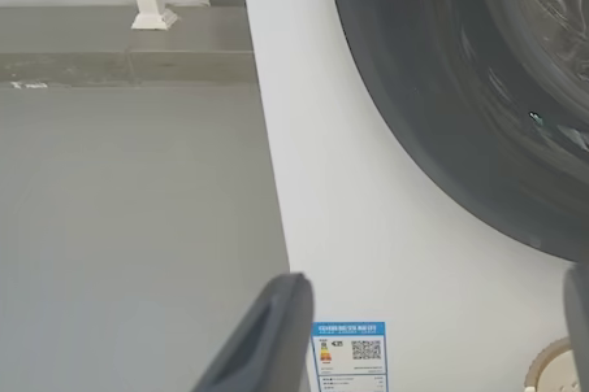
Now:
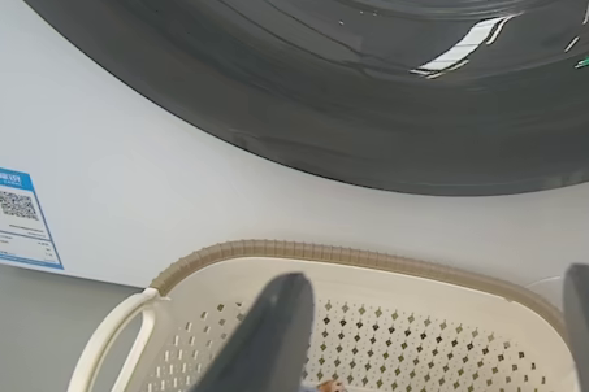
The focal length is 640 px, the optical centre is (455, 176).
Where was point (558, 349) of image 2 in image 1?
out of view
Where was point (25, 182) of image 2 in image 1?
[379, 329]
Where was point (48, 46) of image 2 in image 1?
[426, 219]
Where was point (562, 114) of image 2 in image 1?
out of view
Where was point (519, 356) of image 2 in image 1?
out of view
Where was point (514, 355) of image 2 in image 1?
out of view
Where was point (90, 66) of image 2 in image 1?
[454, 227]
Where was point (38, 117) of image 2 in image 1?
[403, 274]
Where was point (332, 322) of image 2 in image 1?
out of view
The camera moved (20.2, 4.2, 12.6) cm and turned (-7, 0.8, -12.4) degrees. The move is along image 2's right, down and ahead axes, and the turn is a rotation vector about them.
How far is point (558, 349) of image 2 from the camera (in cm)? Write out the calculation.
Same point in image 1: out of view, so can't triangulate
Estimated depth ≈ 43.2 cm
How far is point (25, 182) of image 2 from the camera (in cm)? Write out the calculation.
Same point in image 1: (379, 329)
Lens distortion: too large to triangulate
Estimated depth ≈ 43.3 cm
